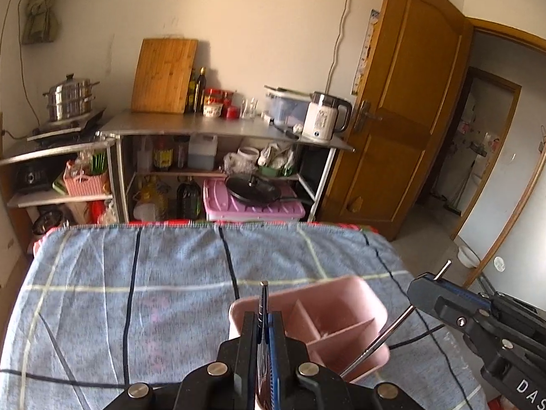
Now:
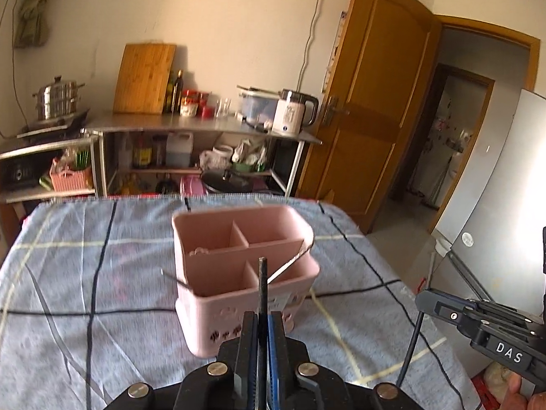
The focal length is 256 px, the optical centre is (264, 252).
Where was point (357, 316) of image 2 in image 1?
[406, 373]
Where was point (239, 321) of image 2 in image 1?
hidden
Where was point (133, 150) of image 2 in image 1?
[153, 151]
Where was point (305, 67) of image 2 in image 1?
[334, 66]
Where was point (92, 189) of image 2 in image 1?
[110, 195]
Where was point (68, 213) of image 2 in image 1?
[84, 245]
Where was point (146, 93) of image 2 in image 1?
[166, 92]
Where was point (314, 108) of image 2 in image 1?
[347, 113]
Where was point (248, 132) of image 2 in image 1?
[277, 137]
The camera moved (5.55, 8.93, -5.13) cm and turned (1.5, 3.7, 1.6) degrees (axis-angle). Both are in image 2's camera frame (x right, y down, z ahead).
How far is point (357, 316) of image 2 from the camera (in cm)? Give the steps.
In image 1: (406, 373)
Lens distortion: too large to triangulate
Estimated depth ≈ 38.2 cm
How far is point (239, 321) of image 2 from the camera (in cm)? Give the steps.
In image 1: hidden, so can't triangulate
Estimated depth ≈ 27.2 cm
